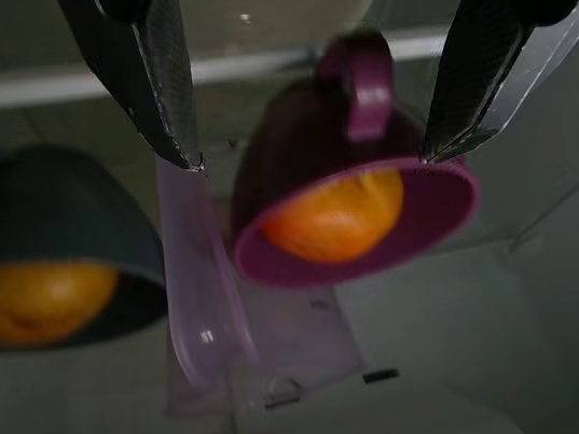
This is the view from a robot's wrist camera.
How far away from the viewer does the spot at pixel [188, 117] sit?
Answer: About 0.095m.
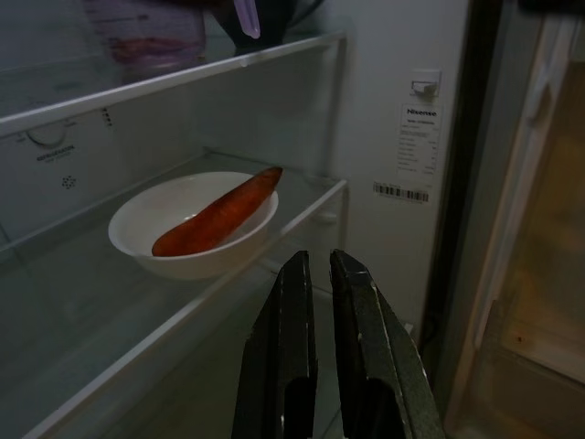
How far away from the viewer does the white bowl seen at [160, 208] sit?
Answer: About 0.373m.
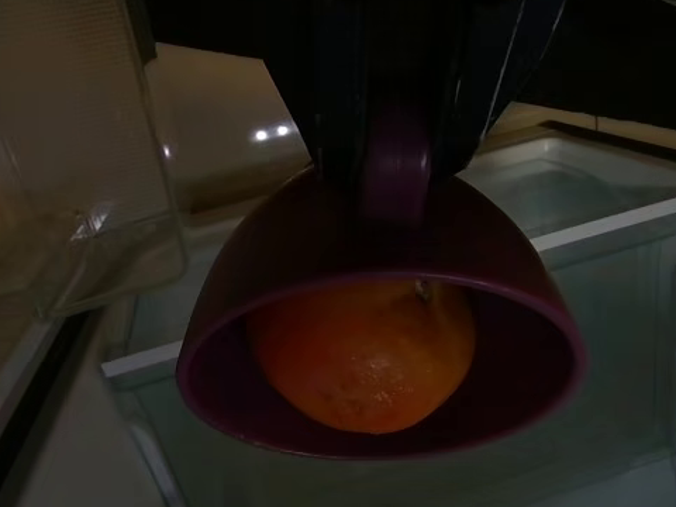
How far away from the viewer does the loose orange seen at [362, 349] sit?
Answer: About 0.104m.
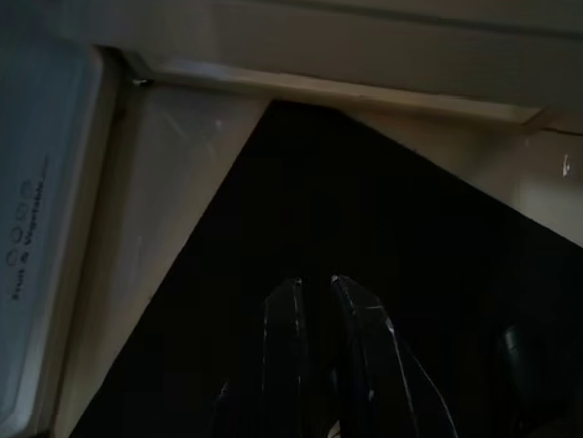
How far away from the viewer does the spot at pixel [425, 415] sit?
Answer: About 0.067m.
